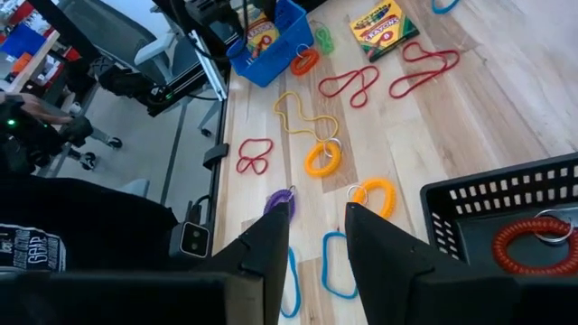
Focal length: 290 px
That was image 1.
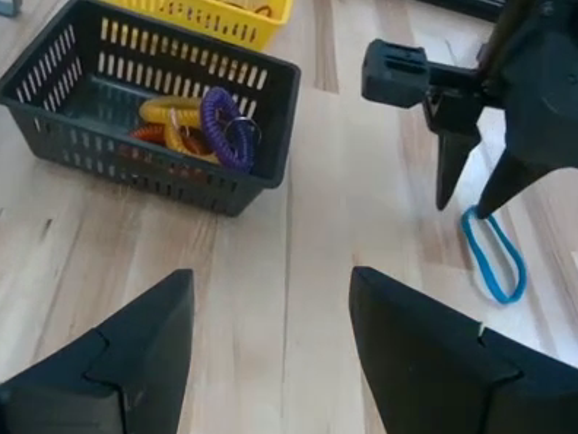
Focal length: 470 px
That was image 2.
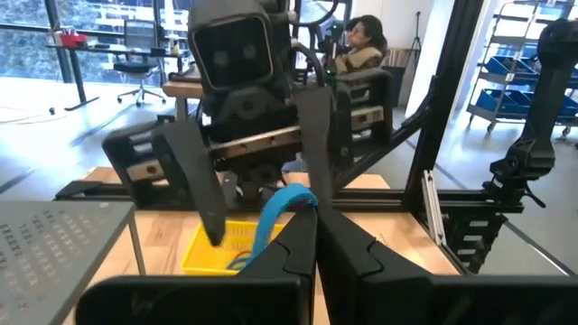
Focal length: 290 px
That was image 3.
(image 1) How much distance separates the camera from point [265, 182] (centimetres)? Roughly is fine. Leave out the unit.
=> 42
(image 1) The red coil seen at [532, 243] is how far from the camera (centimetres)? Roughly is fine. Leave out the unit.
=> 22
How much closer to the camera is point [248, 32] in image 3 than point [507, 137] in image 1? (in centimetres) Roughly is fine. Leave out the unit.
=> 10
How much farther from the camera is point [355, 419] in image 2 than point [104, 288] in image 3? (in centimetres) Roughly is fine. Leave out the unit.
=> 21
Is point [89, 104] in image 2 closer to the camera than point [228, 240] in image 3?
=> yes
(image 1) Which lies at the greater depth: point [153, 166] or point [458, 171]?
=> point [153, 166]
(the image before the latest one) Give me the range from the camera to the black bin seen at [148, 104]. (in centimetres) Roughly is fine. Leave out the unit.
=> 30
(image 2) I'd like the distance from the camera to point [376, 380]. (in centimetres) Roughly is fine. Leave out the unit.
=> 10
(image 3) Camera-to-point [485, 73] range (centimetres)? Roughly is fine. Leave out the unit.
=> 402
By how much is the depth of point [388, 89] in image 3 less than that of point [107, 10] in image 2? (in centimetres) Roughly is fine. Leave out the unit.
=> 10
